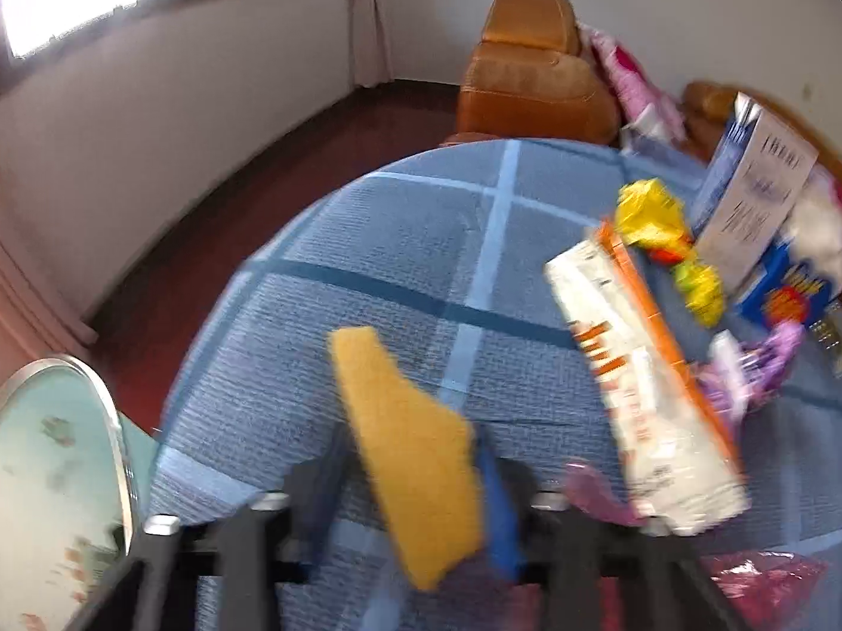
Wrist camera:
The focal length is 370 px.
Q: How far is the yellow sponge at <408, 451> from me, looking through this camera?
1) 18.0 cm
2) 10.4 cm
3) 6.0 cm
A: 2
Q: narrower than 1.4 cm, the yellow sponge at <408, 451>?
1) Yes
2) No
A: 2
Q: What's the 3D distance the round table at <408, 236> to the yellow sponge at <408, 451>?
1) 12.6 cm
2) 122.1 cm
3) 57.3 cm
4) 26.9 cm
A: 1
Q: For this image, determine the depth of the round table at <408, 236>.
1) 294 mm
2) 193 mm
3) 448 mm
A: 2
